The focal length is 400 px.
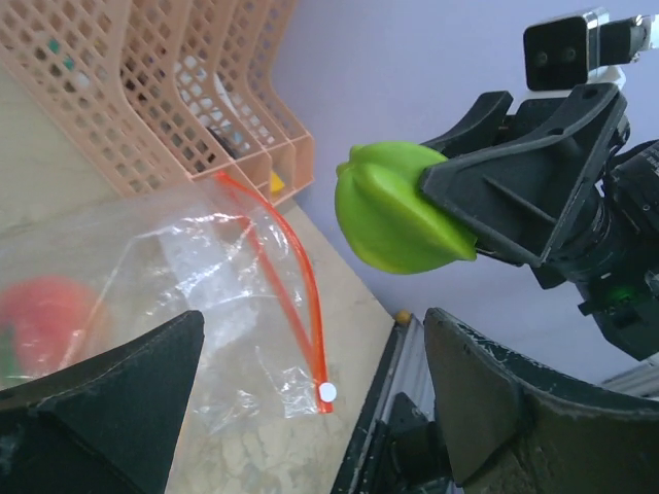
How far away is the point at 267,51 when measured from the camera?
0.640 meters

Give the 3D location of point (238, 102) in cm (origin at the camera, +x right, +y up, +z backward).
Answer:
(-14.7, 22.6, -60.8)

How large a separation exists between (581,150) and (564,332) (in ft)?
1.906

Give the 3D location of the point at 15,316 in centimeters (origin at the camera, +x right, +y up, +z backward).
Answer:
(-24.2, -5.0, -30.1)

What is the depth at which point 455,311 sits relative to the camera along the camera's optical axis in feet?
2.396

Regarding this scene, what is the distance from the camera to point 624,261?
280 mm

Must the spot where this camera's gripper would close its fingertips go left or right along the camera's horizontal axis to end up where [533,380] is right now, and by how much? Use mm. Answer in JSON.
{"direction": "right", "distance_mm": 49}

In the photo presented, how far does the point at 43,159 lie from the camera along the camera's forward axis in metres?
0.391

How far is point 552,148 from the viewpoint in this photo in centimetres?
20.0

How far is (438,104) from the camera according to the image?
614 mm

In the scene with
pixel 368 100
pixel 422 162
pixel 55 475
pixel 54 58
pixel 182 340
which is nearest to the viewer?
pixel 55 475

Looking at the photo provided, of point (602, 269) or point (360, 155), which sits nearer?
point (360, 155)

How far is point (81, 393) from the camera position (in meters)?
0.076

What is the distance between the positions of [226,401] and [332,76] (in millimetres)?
514

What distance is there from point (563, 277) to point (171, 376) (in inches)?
12.03

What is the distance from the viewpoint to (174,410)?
119 mm

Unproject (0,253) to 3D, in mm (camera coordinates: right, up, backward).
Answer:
(-268, -3, -317)

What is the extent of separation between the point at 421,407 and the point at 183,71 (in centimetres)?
59.5

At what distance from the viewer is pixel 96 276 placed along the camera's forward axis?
364 mm

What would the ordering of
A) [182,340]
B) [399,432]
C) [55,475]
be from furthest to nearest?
[399,432], [182,340], [55,475]

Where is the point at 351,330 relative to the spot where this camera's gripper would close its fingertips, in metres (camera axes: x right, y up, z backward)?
(0.034, -0.097, -0.462)

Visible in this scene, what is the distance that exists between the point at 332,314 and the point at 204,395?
0.834ft

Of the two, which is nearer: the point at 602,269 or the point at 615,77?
the point at 615,77

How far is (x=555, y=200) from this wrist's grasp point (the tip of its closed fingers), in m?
0.142

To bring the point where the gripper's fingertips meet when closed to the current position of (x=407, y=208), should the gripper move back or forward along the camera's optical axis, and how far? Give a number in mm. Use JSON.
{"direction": "forward", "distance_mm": 33}

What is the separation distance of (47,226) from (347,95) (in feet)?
1.539

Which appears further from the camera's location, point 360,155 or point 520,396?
point 360,155
